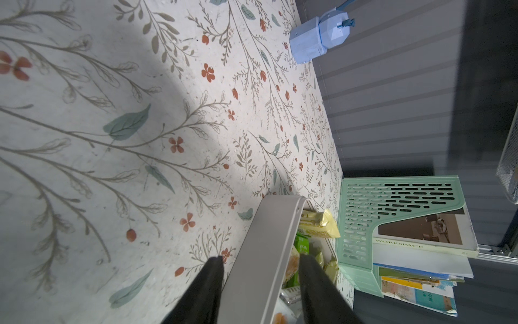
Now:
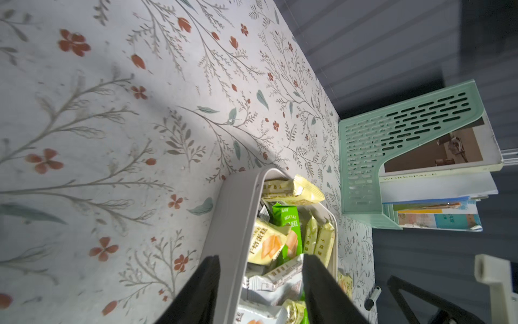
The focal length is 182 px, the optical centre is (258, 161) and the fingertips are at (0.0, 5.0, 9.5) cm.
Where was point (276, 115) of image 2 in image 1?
[302, 157]
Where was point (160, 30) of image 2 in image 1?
[250, 76]
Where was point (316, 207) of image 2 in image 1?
[323, 245]
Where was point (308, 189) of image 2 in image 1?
[331, 223]
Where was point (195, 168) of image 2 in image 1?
[248, 181]
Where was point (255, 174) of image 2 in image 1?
[296, 199]
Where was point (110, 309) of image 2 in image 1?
[179, 272]
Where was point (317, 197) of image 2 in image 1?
[335, 233]
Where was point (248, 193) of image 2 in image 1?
[290, 212]
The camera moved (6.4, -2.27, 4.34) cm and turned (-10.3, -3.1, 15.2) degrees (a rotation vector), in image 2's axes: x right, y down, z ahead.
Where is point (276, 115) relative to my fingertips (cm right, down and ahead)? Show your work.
In image 1: (302, 157)
Lens distortion: small
Corrected for the turn = (302, 157) rotated by (10.3, 3.1, -15.2) degrees = (307, 110)
Shift in x = 307 - 276 = 31 px
Pixels from centre = 307 - 258 = 49 px
Depth = (focal length × move right - pixels from centre × move ahead) / shift = (182 × 6.4 - 49 × 4.34) / 31 = (1164.8 - 212.66) / 31 = 952.14 / 31 = 30.7 cm
Right of the camera ≈ 3.0 cm
Down from the camera ≈ -7.3 cm
Offset = (right, down, depth) - fingertips = (3.0, -7.3, 30.7) - (0.0, 5.0, 9.5) = (3.0, -12.3, 21.2) cm
If I closed now, would that point be between the fingertips? no
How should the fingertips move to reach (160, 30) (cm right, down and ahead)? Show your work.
In image 1: (250, 76)
Lens distortion: small
Corrected for the turn = (250, 76) rotated by (10.3, 3.1, -15.2) degrees = (231, 37)
Shift in x = 231 - 160 = 71 px
Pixels from centre = 231 - 258 = -27 px
Depth = (focal length × move right - pixels from centre × move ahead) / shift = (182 × 6.4 - (-27) × 4.34) / 71 = (1164.8 - (-117.18)) / 71 = 1281.98 / 71 = 18.1 cm
Right of the camera ≈ -9.9 cm
Down from the camera ≈ -12.4 cm
Offset = (right, down, depth) - fingertips = (-9.9, -12.4, 18.1) - (0.0, 5.0, 9.5) = (-9.9, -17.4, 8.6) cm
If I closed now, would that point be between the fingertips? no
